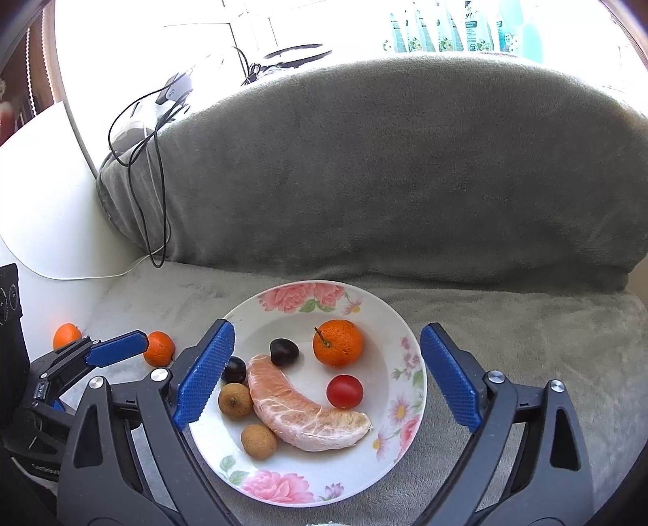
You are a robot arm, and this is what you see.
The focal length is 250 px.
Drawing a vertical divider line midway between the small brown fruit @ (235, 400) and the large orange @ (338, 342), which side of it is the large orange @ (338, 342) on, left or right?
right
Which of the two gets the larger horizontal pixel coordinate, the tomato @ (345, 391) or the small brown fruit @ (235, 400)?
the tomato
